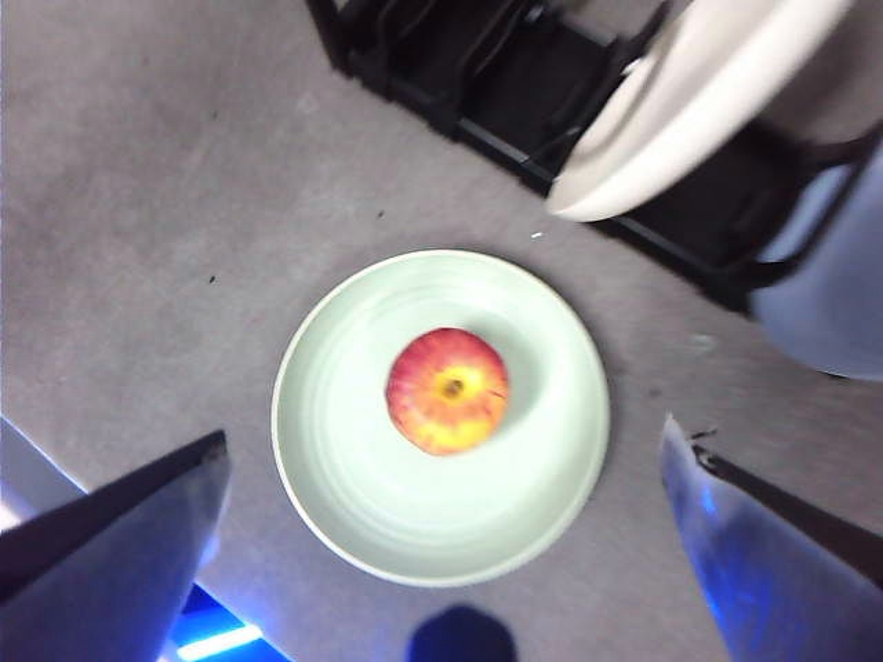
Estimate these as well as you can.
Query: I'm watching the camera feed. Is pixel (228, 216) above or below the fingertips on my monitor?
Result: above
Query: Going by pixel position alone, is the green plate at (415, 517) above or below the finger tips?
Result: below
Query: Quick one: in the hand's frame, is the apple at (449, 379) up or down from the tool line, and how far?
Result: 0.073 m down
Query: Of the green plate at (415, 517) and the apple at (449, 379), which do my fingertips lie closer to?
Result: the apple
